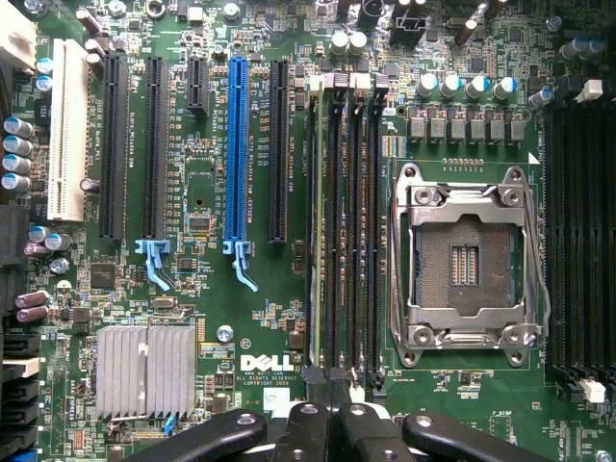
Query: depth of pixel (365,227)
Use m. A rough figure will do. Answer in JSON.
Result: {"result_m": 0.19}
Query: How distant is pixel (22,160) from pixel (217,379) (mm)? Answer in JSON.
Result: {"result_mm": 145}
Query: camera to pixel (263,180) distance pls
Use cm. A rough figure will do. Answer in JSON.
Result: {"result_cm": 19}
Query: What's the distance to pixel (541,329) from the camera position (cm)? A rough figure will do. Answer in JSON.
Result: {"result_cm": 19}
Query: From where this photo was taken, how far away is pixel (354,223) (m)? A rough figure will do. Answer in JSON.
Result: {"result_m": 0.19}
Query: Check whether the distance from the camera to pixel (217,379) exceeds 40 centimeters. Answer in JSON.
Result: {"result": false}
